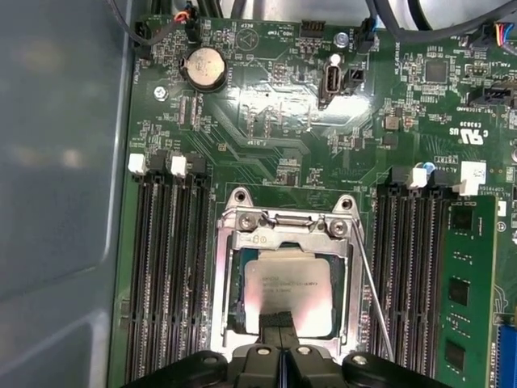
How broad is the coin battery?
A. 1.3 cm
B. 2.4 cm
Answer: B
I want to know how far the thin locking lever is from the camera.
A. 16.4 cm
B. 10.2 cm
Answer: A
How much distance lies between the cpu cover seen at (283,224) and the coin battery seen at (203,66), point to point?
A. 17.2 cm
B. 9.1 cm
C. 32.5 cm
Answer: B
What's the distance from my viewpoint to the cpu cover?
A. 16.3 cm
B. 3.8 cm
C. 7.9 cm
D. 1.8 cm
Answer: A
